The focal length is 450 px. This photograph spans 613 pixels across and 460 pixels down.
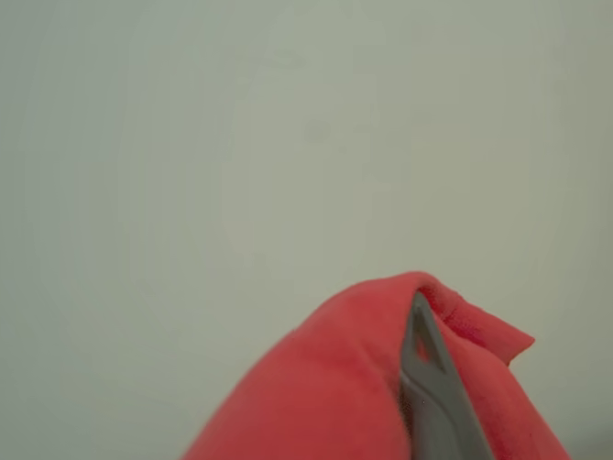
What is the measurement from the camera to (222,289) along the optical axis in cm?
51.6

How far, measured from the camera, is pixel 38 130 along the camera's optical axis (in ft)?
1.491

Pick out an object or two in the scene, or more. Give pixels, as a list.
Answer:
- red garment [338,421]

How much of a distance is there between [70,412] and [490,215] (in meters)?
0.538

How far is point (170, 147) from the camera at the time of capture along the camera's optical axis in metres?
0.481

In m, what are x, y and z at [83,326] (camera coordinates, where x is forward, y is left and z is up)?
(0.490, 0.217, -0.097)

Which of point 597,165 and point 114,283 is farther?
point 597,165

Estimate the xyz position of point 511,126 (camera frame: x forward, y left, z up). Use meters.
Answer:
(0.563, -0.274, 0.141)

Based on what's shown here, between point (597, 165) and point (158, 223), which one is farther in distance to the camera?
point (597, 165)

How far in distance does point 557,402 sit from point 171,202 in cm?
66.5

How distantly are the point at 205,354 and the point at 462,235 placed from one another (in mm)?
349

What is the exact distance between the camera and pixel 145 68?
1.522 feet

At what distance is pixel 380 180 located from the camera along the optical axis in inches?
21.13

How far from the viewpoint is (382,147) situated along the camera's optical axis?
1.738 ft

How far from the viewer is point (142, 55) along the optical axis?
18.16 inches

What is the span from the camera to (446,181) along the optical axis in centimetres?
55.6

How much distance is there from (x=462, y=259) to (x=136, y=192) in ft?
1.292
